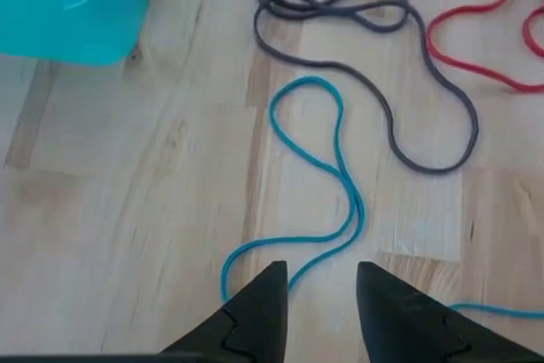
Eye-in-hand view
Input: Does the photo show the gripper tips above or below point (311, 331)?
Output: above
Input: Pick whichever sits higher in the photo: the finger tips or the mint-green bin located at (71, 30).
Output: the mint-green bin located at (71, 30)
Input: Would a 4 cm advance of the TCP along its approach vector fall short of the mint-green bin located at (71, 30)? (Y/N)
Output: Y
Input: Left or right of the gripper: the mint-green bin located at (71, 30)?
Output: left
